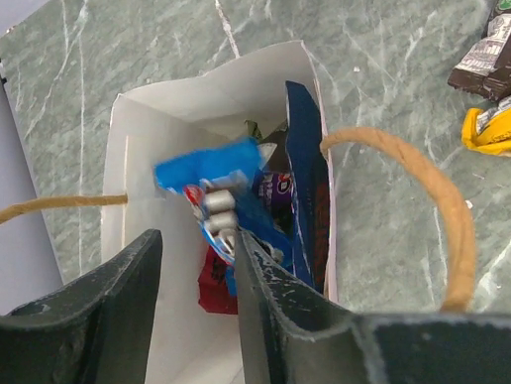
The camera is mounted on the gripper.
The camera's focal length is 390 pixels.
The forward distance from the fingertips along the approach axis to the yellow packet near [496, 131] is 12.6 centimetres.
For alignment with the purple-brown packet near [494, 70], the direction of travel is right.
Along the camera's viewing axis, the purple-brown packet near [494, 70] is 26.7 centimetres out.
